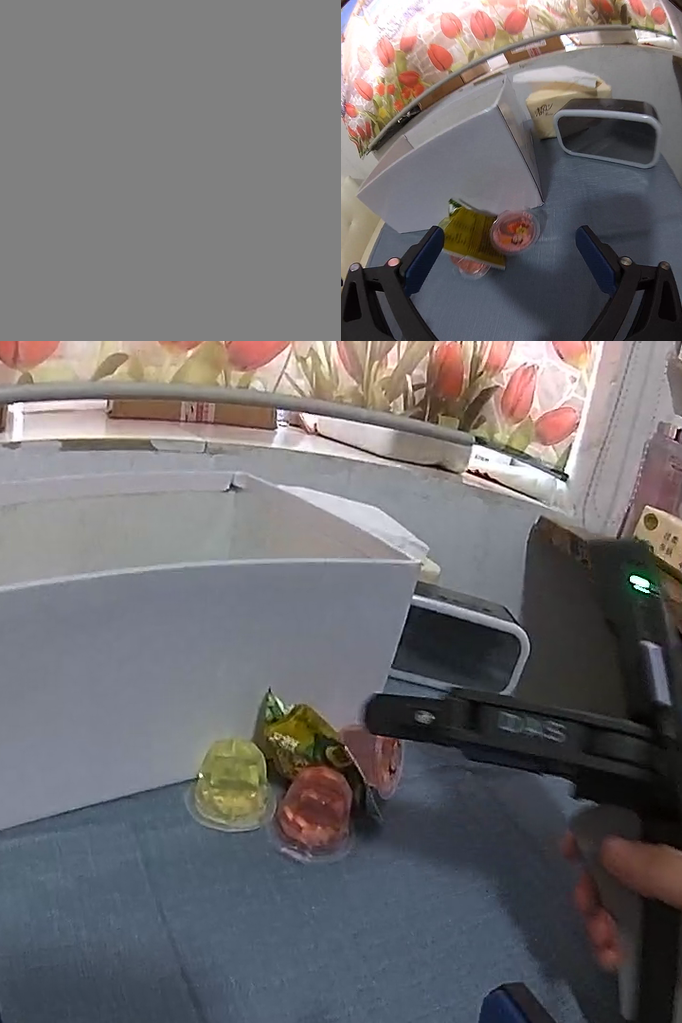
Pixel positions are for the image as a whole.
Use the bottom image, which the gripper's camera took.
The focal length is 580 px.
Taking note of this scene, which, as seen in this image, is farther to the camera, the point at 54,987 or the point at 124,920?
the point at 124,920

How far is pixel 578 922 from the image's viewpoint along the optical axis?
276mm

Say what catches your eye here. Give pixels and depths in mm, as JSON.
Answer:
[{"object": "green-yellow snack packet", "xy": [303, 742], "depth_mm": 277}, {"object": "yellow jelly cup", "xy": [230, 790], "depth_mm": 271}, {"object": "white open box", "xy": [113, 695], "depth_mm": 236}]

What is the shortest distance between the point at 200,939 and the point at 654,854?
0.592 feet

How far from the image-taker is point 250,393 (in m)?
0.531

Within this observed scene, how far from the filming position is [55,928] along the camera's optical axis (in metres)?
0.195

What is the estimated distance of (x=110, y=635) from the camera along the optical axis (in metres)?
0.221

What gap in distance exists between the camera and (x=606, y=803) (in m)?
0.201

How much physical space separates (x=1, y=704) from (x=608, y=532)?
35.41 inches

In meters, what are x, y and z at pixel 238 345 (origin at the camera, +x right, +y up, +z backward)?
(-0.082, 0.338, -0.500)

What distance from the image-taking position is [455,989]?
22.1 centimetres

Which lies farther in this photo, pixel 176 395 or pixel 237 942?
pixel 176 395

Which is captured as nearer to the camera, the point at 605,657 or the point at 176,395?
the point at 176,395

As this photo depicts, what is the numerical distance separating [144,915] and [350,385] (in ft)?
1.896

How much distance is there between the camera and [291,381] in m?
0.552

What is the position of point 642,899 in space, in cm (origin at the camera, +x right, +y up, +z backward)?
(12.3, -7.7, -19.8)

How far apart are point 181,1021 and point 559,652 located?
0.903m

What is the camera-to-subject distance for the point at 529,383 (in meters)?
0.711
